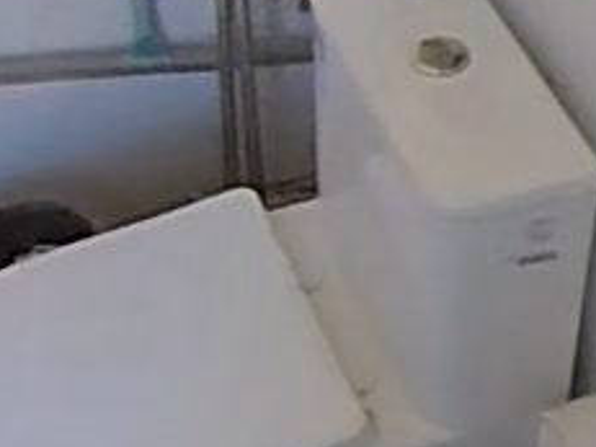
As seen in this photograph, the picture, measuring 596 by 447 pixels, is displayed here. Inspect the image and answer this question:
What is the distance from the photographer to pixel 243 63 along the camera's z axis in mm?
1790

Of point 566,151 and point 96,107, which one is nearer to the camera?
point 566,151

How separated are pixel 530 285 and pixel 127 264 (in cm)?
50.8

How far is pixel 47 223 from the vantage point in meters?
1.955

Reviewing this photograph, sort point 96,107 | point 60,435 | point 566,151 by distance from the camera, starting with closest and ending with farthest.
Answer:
point 566,151, point 60,435, point 96,107

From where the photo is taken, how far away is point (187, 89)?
2.108 meters

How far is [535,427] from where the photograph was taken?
1484mm

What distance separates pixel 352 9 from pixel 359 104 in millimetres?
98

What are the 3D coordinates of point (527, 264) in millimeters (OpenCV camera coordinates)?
(216, 39, 1370)

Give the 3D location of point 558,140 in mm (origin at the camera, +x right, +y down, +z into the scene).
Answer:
(241, -77, 1347)

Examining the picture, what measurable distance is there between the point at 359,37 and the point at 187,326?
39.7cm

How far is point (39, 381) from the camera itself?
1.637 m

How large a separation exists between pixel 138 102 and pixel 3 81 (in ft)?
0.595

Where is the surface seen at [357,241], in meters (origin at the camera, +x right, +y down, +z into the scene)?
(0.067, 0.020, 1.655)

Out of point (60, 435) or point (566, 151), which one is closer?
point (566, 151)

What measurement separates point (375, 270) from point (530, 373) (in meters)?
0.263

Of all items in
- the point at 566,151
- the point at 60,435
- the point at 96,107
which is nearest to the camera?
the point at 566,151

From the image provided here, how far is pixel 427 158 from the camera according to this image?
1.385 m

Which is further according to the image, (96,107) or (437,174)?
(96,107)

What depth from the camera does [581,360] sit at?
144.7 cm

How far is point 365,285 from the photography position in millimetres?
1655

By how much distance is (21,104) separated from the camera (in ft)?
6.605

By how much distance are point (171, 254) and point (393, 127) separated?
1.221 feet
